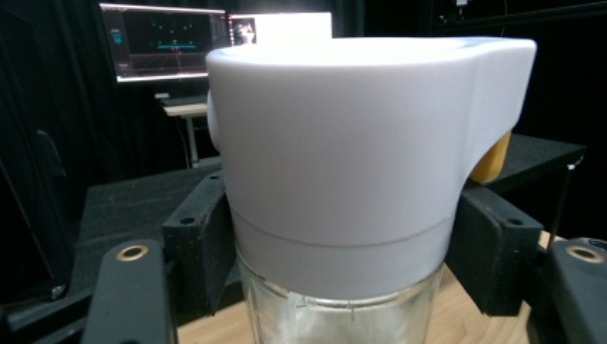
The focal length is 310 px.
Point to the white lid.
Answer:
(344, 156)

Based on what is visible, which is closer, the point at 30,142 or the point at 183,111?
the point at 30,142

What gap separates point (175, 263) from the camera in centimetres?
6.8

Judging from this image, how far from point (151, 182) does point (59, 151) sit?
1517mm

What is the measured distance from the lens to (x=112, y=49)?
4.792 ft

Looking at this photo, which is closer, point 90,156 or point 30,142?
point 30,142

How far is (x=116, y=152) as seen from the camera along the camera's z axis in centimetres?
182.6

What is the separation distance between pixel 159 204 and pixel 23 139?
1.20m

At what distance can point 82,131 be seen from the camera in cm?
171.3

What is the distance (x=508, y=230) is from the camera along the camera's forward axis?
64 millimetres

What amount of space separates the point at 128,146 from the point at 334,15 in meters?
1.65

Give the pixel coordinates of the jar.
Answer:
[337, 316]

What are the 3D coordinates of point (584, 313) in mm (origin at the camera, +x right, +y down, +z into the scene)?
(44, 22, 48)

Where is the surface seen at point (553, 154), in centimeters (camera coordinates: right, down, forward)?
(27.6, -2.1, 34.0)

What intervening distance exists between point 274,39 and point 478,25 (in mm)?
1071

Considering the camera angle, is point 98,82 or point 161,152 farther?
point 161,152

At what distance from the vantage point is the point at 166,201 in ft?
0.84

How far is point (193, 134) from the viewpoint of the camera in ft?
6.10

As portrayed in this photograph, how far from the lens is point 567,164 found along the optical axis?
0.35m
